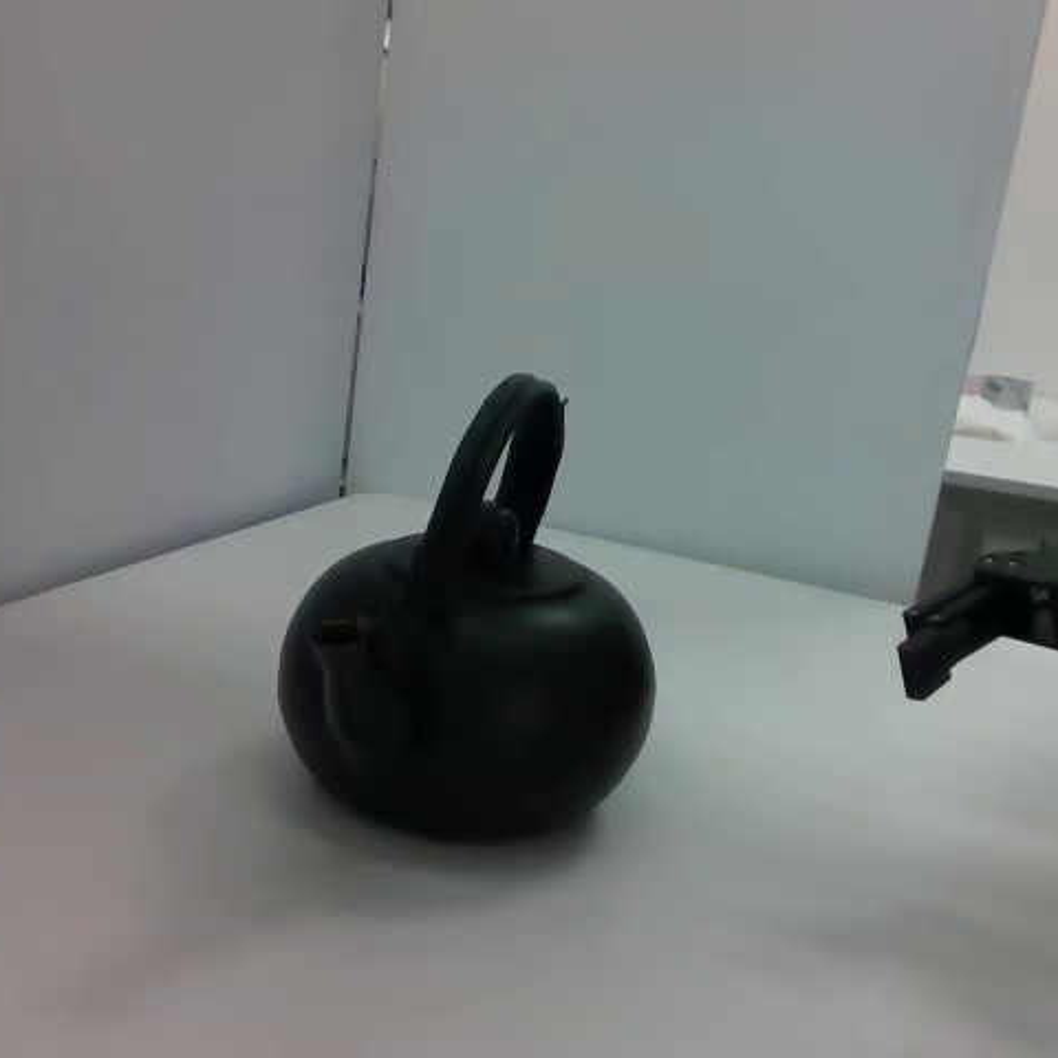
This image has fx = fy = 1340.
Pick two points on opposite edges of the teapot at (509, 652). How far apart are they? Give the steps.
Physical span ≈ 11.5 cm
Endpoints: (388, 541), (629, 764)
Apparent span = √((629 - 388)² + (764 - 541)²) = 328 px
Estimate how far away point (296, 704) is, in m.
0.451
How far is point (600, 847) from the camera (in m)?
0.466
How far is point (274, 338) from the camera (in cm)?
81.3
